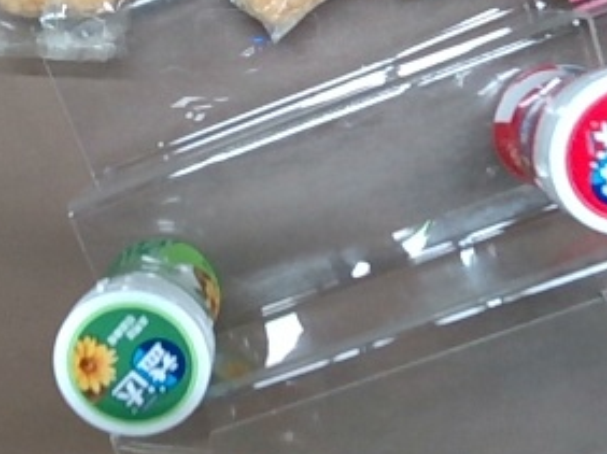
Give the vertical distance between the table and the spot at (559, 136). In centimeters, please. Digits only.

16.9

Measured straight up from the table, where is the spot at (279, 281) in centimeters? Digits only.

0.0

